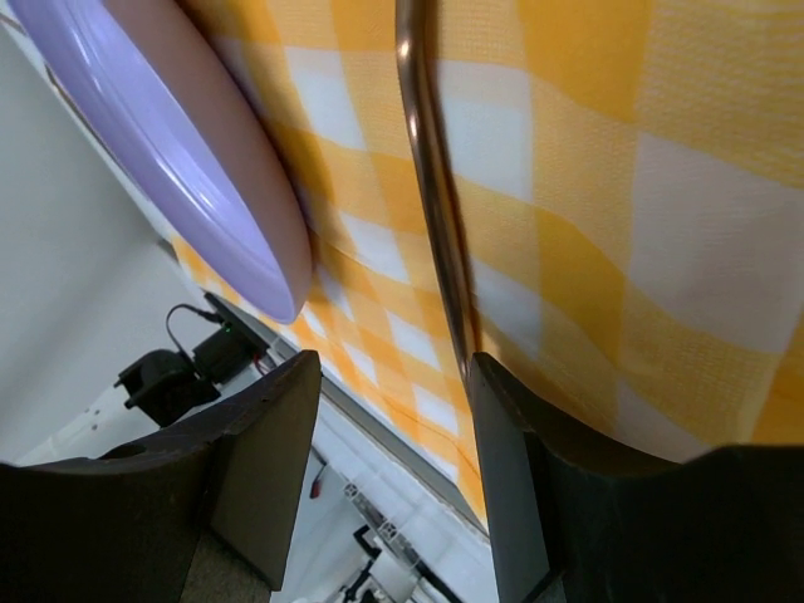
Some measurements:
**How far is it, along the gripper's heading, from the fingertips to the spoon handle at [427, 189]?**
About 12 mm, forward only.

**Could you work out how far sideways the hand needs to shift to line up with the spoon handle at [427, 189]?**
It's 9 mm to the right.

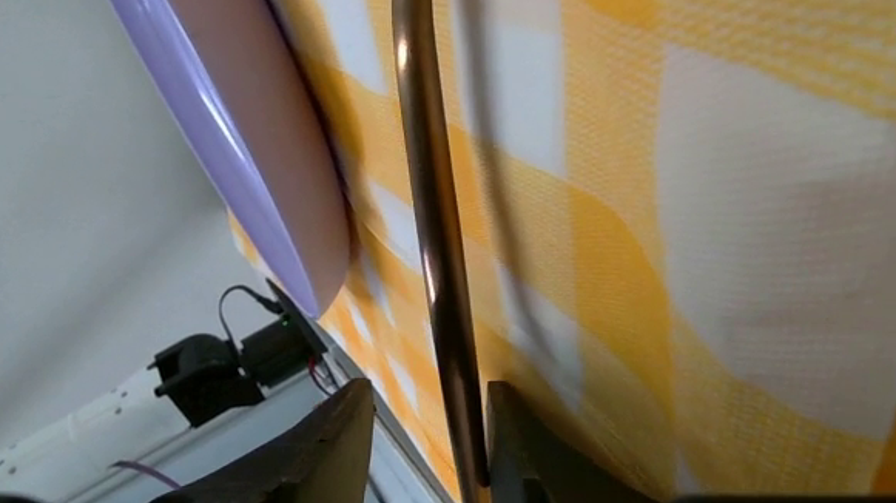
**Could you work out how far sideways the hand needs to shift to line up with the spoon at [435, 179]?**
It's 3 mm to the right.

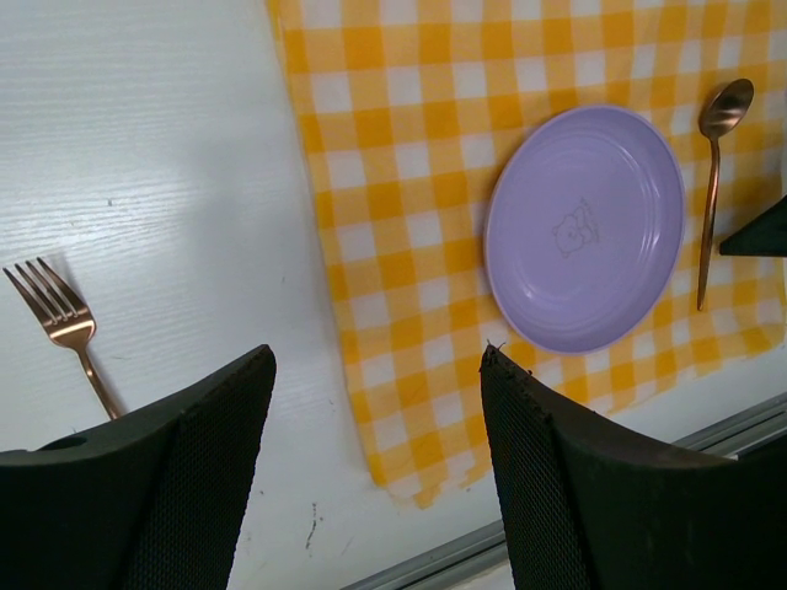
**Could you work out how far sideways the hand needs to shift to line up with the plate at [584, 226]?**
It's 165 mm to the right.

